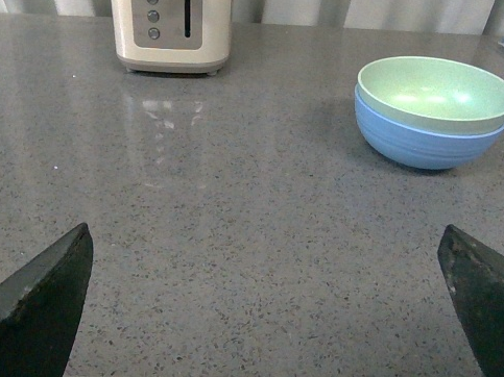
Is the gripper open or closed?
Wide open
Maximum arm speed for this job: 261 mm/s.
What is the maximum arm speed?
The maximum arm speed is 261 mm/s.
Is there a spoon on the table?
No, there is no spoon in view.
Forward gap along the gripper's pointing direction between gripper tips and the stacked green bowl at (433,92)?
13.3 inches.
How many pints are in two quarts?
Four pints
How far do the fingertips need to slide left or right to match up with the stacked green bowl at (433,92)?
Right by 8.5 inches.
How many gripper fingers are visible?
Two gripper fingers are visible.
